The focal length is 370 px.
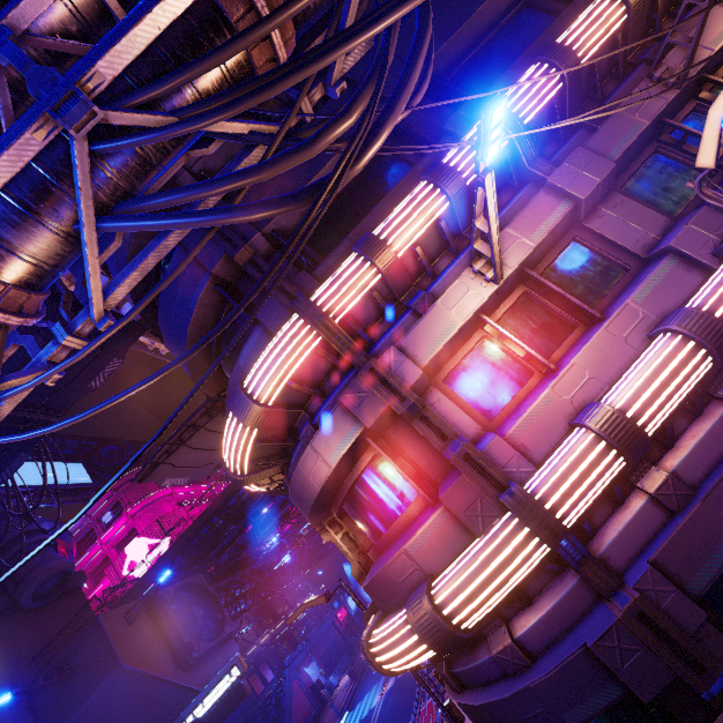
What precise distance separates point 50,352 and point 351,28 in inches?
232

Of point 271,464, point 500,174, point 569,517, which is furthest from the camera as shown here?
point 271,464

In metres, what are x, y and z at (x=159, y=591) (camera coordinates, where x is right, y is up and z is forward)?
(-11.43, -13.04, 21.04)

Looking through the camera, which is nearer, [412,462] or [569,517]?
[569,517]

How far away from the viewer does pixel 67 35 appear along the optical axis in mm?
5329

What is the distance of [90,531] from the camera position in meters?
51.1

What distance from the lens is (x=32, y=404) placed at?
37.0ft

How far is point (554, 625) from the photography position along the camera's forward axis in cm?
533

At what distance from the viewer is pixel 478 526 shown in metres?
5.27

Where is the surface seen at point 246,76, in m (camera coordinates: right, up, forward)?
(-1.58, 3.92, 5.07)

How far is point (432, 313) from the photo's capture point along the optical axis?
6637mm

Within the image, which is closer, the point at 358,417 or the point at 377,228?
the point at 358,417

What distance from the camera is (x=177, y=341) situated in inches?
353

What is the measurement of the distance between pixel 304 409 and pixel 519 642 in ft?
16.9

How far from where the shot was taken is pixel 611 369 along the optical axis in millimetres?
5708

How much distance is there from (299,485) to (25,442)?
10.7 meters

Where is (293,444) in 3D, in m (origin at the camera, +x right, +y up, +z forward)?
(-1.41, -1.71, 7.71)

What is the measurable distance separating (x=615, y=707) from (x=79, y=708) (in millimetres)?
23825

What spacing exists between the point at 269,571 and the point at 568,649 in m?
36.0

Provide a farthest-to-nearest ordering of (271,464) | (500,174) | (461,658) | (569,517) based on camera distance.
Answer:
1. (271,464)
2. (500,174)
3. (461,658)
4. (569,517)

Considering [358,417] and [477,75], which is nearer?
[358,417]

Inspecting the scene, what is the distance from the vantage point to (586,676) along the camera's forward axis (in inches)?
187

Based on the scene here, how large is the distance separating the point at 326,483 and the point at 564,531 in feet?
12.6
